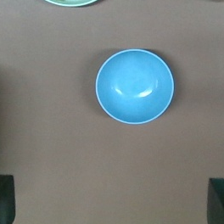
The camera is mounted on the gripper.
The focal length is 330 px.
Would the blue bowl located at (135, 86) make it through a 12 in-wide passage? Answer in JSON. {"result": true}
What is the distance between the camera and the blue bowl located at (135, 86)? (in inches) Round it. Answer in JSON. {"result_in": 24}
